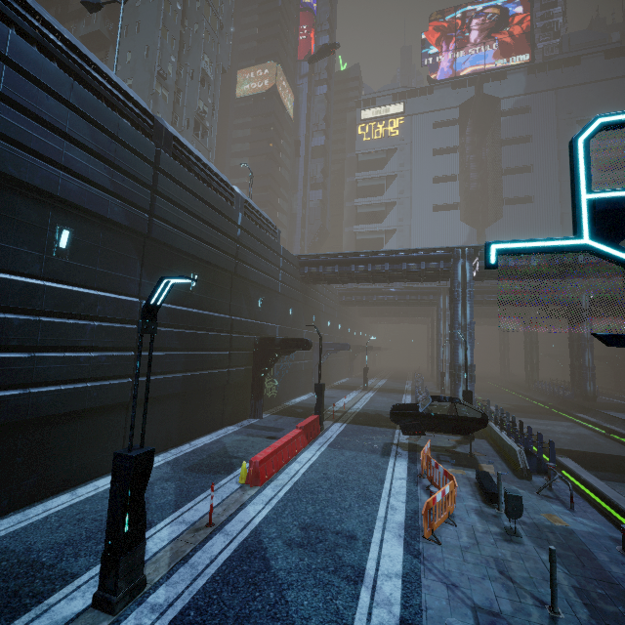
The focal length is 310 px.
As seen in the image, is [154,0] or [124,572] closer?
[124,572]

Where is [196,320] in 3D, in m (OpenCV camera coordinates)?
(-5.28, 0.38, 14.25)

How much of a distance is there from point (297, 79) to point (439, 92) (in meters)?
30.3

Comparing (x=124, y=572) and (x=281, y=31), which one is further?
(x=281, y=31)

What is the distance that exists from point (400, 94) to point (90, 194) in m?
78.0

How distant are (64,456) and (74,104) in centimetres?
1025

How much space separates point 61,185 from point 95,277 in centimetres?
273

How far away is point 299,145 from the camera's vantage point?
65.3m

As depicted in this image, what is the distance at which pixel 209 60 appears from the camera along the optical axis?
37719 mm

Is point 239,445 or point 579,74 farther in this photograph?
point 579,74

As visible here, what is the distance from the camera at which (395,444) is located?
14883mm

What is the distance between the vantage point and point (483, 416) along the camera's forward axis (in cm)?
1275

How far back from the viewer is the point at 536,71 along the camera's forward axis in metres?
59.9

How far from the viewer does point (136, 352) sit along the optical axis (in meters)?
11.4

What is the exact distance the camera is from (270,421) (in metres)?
18.4

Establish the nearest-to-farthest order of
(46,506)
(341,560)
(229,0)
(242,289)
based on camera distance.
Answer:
1. (341,560)
2. (46,506)
3. (242,289)
4. (229,0)

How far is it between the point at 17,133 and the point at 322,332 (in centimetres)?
2960

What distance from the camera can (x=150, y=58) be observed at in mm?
29406

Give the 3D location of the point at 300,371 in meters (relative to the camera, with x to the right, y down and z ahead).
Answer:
(-1.09, 5.29, 27.98)

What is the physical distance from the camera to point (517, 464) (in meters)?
11.9

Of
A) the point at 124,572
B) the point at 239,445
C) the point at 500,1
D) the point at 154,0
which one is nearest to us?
the point at 124,572

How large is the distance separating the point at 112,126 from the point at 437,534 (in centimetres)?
1526

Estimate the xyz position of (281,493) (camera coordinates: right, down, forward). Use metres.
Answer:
(-0.94, 5.52, 9.52)
